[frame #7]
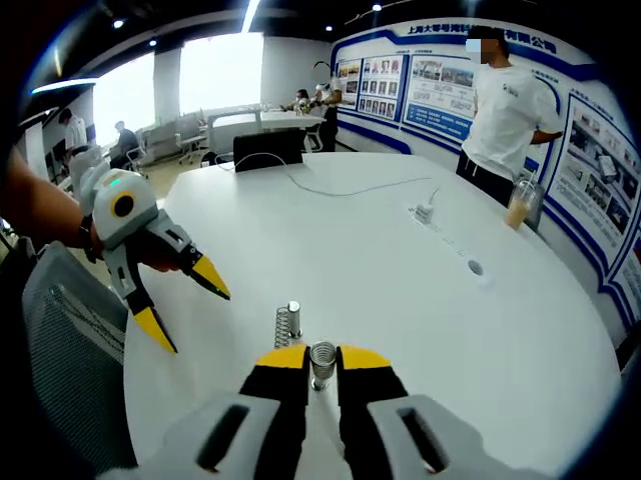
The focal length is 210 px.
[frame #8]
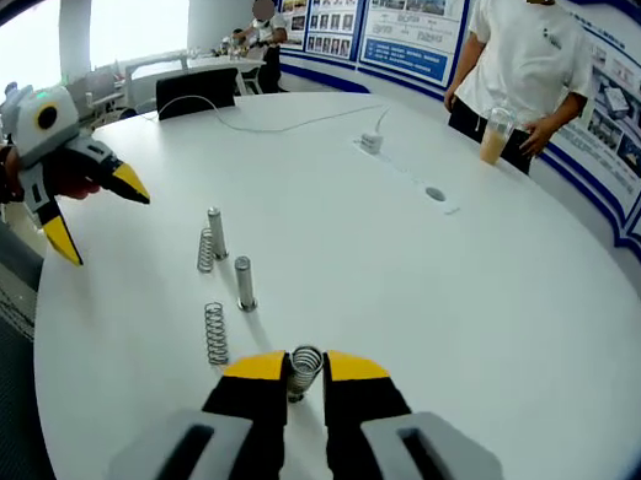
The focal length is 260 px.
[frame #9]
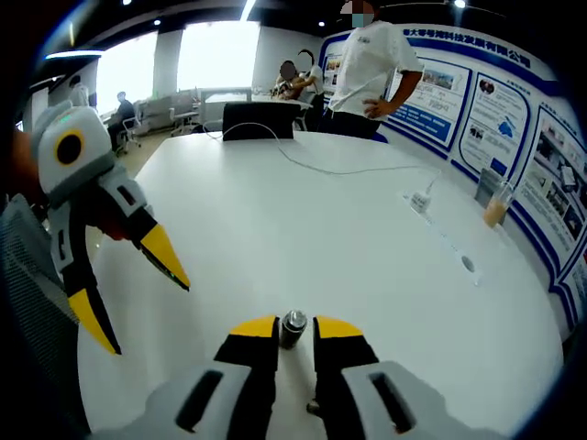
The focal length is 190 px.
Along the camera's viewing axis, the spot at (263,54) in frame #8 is 1969 mm out.
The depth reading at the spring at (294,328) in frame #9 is 107 mm.
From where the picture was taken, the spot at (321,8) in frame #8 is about 2477 mm away.
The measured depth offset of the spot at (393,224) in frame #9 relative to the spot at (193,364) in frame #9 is 196 mm.
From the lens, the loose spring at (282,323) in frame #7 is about 235 mm away.
